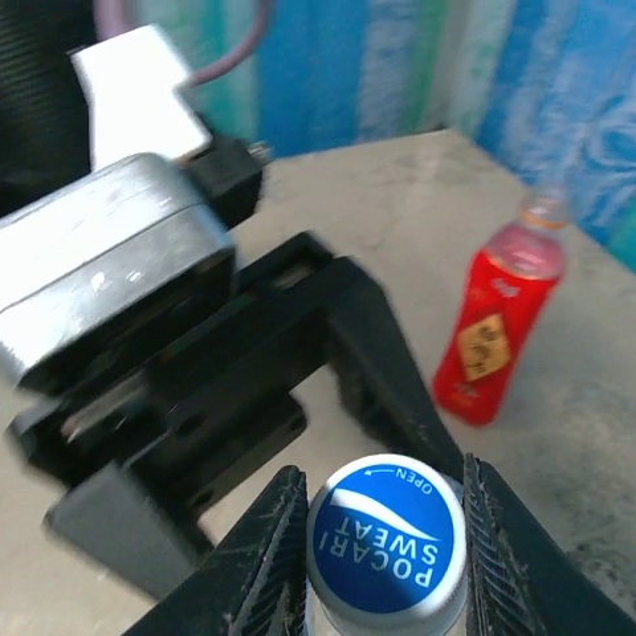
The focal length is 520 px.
If this photo were flipped horizontally, which side of the blue-topped white cap at (386, 517) would the red bottle at (516, 272) appear on, left or right?
Left.
Scanning the image like a line of Arabic text, which would you come to first, the red bottle at (516, 272) or the blue-topped white cap at (386, 517)?
The red bottle.
